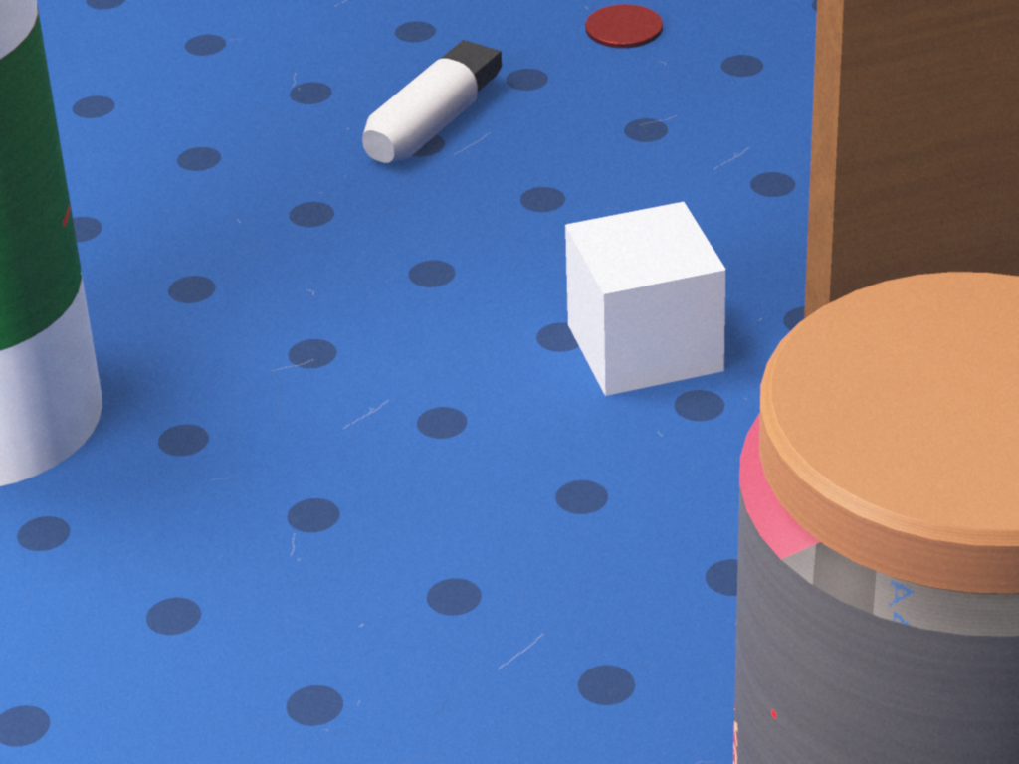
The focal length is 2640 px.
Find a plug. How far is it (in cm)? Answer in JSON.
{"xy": [430, 101], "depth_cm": 76.3}
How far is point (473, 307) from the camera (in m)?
0.706
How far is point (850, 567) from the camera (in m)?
0.475
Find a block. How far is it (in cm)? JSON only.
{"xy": [646, 297], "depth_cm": 65.9}
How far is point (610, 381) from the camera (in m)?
0.671
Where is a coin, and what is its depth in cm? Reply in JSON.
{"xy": [624, 26], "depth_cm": 81.6}
